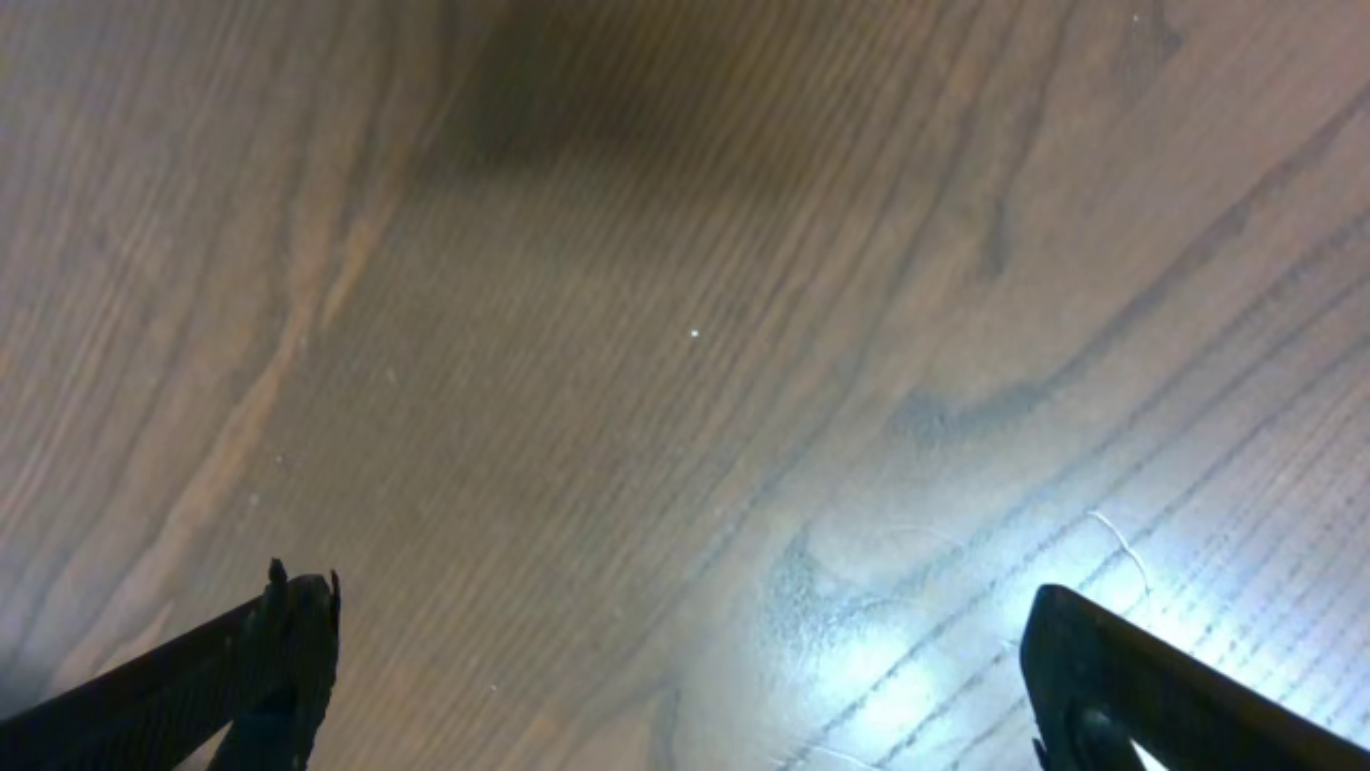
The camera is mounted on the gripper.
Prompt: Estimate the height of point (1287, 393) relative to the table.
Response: 0 mm.

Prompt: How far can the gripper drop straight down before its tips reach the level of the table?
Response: 140 mm.

